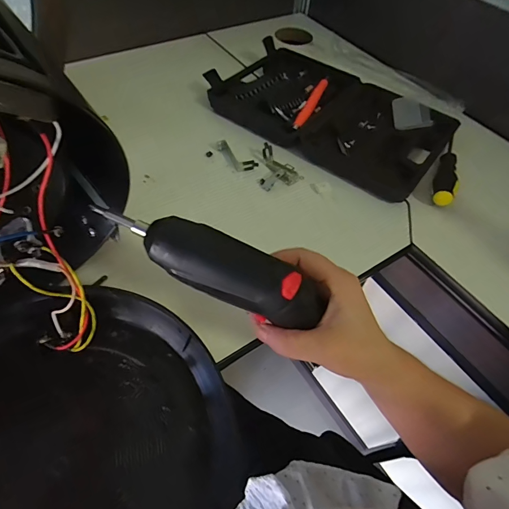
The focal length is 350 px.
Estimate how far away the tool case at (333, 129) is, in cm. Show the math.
Opposite edges: (204, 73), (456, 184)
Actual span parallel to the image plane ≈ 42.8 cm
Apparent span = sqrt((456 - 204)^2 + (184 - 73)^2) = 275 px
Distance = focal length * actual span / apparent span = 350 * 42.8 / 275 = 54.5 cm
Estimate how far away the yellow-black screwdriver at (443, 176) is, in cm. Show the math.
Opposite edges: (452, 137), (450, 204)
Actual span parallel to the image plane ≈ 9.2 cm
Apparent span = sqrt((452 - 450)^2 + (204 - 137)^2) = 67 px
Distance = focal length * actual span / apparent span = 350 * 9.2 / 67 = 48.1 cm
